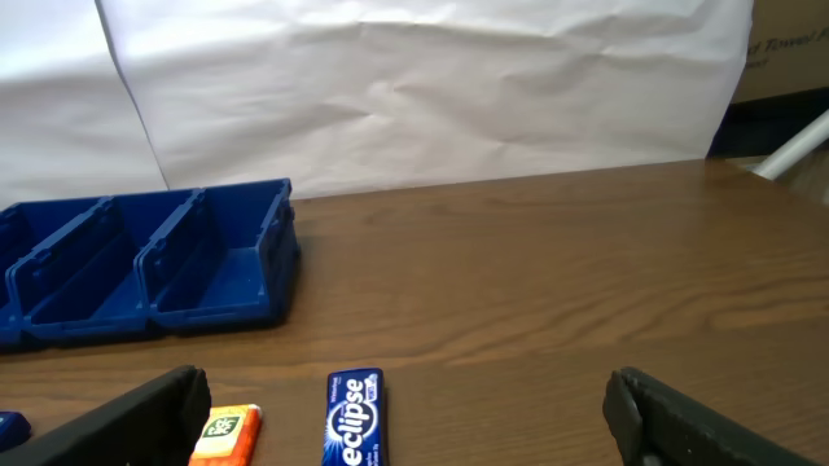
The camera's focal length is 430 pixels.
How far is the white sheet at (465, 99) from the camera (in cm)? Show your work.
Physical span: about 81.2 cm
Edge pixels: (137, 99), (729, 99)
Span in pixels = 729 - 137 = 592 px
Distance from the camera = focal length * physical span / span in pixels = 430 * 81.2 / 592 = 59.0 cm
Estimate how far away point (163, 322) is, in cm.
35.3
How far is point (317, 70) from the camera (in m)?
0.539
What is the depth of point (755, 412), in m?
0.274
